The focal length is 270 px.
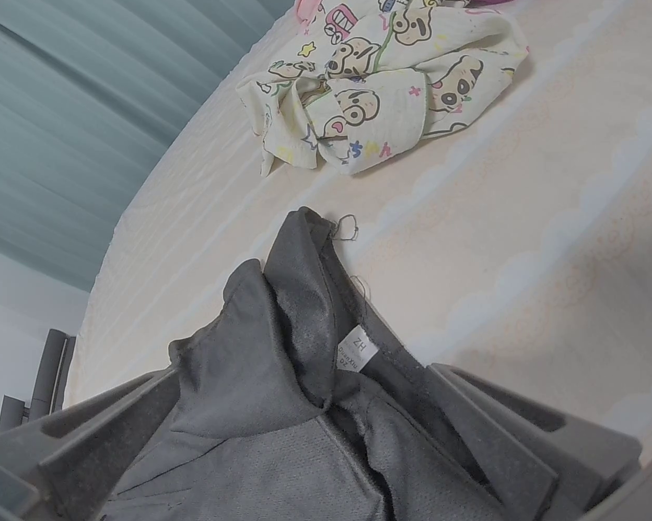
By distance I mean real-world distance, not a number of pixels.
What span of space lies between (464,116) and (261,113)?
0.618 feet

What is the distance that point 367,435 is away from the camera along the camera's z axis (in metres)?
0.116

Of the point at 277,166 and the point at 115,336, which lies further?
the point at 115,336

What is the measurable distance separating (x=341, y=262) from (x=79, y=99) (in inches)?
68.24

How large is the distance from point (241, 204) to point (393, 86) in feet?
0.687

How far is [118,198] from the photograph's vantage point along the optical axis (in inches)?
56.81

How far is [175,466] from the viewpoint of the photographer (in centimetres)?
17.9

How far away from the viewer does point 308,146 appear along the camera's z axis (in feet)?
0.710

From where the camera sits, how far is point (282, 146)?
0.217 metres

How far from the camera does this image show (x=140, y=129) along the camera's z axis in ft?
3.891

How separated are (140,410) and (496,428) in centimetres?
9.7

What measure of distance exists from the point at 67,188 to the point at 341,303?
6.802 feet

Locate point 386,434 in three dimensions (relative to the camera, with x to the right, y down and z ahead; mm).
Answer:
(27, 74, 105)

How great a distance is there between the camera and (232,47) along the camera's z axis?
1.044 metres

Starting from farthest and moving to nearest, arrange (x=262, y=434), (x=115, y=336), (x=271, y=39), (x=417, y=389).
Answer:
1. (x=271, y=39)
2. (x=115, y=336)
3. (x=262, y=434)
4. (x=417, y=389)

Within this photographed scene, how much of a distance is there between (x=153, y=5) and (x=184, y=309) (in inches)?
56.94

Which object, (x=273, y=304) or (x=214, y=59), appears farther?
(x=214, y=59)

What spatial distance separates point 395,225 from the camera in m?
0.164

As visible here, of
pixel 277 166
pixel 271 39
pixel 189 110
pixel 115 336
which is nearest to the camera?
pixel 277 166

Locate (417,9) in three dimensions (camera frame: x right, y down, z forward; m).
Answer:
(0.072, -0.178, 0.145)

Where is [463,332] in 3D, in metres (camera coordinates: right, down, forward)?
(0.064, 0.034, 0.119)

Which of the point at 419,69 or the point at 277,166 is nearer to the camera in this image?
the point at 419,69

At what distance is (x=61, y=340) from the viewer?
4.993ft
